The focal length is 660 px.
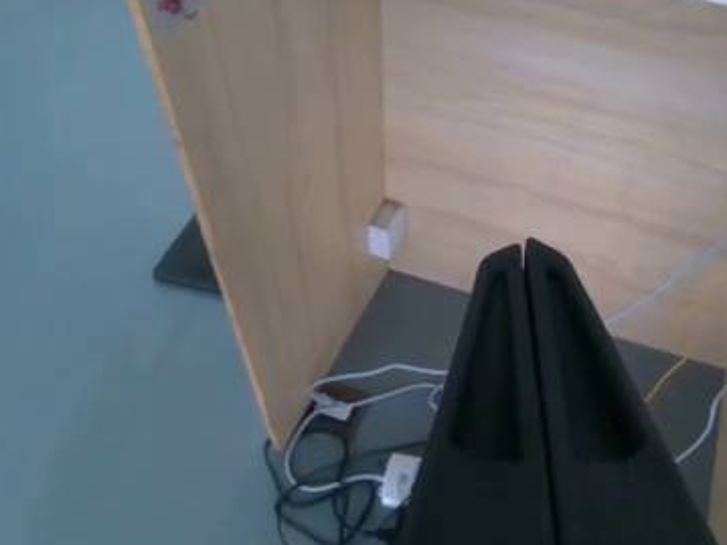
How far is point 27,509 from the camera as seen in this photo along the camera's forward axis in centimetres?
118.0

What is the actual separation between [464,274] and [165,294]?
0.609m

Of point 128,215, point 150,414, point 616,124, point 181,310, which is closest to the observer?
point 616,124

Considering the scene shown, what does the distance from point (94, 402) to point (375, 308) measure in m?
0.539

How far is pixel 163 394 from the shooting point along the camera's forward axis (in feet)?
4.269

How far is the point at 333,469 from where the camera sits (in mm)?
1183

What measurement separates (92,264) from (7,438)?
0.389m

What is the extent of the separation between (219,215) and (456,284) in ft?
2.315

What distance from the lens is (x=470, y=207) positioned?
4.068ft

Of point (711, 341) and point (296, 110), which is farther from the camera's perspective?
point (711, 341)

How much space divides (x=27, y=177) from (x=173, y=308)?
0.560 m

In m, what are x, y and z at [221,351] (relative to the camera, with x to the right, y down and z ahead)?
(-0.262, 0.153, 1.346)

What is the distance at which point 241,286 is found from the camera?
0.908m

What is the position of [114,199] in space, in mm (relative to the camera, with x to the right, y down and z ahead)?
(-546, -162, 1627)

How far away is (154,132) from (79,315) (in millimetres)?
541

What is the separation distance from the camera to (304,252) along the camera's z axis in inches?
41.53

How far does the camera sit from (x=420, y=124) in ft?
3.792

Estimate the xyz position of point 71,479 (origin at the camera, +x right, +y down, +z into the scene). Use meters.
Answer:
(-0.477, 0.347, 1.209)

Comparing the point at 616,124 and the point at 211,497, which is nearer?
the point at 616,124

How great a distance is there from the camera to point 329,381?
3.944 feet

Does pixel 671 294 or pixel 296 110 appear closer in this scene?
pixel 296 110

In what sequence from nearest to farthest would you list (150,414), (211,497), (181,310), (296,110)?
(296,110)
(211,497)
(150,414)
(181,310)

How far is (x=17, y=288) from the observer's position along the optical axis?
1.487m
